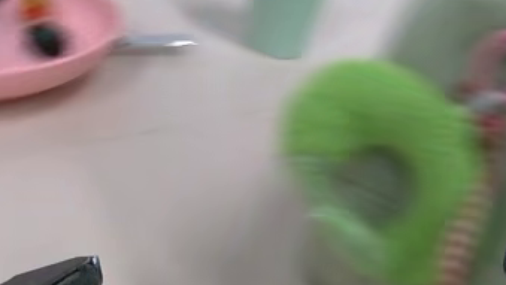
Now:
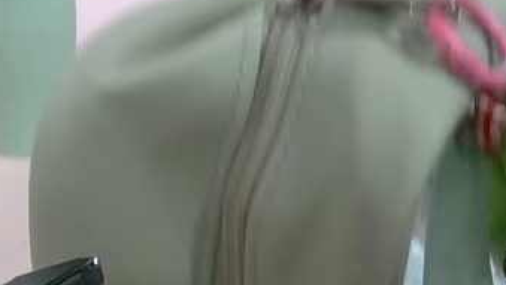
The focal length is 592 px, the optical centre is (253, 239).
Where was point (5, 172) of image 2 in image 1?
[252, 63]
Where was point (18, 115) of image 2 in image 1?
[275, 22]
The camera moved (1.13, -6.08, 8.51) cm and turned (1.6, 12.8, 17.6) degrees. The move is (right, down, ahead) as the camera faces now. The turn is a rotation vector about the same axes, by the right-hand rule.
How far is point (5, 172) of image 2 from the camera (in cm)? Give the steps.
Same point in image 1: (252, 63)
Lens distortion: small
With the camera's turn undone = (252, 63) rotated by (-1.6, -12.8, -17.6) degrees = (67, 104)
Shift in y = 104 - 172 = -68 px
Pixels from centre = 104 - 239 = -135 px
Depth = (focal length · move down - pixels from centre · move ahead) / shift = (592 · (-6.08) - (-135) · 8.51) / (-68) = (-3599.36 - (-1148.85)) / (-68) = -2450.51 / (-68) = 36.0 cm
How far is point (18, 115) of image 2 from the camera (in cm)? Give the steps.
Same point in image 1: (275, 22)
Lens distortion: small
With the camera's turn undone = (275, 22) rotated by (-1.6, -12.8, -17.6) degrees = (78, 58)
Shift in x = 78 - 18 = 60 px
Pixels from centre = 78 - 253 = -175 px
Depth = (focal length · move right - pixels from centre · move ahead) / shift = (592 · 1.13 - (-175) · 8.51) / 60 = (668.96 - (-1489.25)) / 60 = 2158.21 / 60 = 36.0 cm
